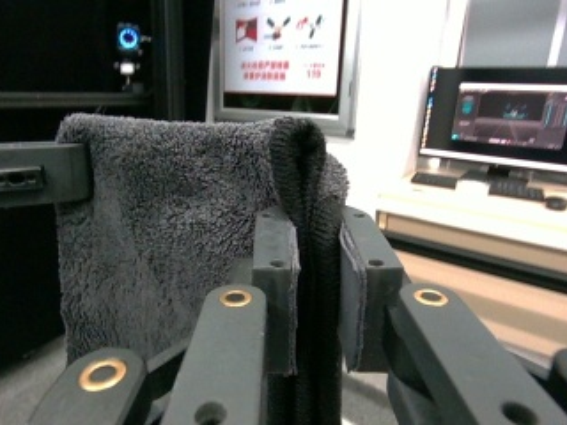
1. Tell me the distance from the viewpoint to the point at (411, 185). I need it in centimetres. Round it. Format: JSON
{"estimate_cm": 143}
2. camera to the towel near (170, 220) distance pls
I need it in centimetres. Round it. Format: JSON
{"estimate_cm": 15}
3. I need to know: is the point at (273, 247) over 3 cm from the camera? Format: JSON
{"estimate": true}
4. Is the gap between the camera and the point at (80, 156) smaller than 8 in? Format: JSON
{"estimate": true}
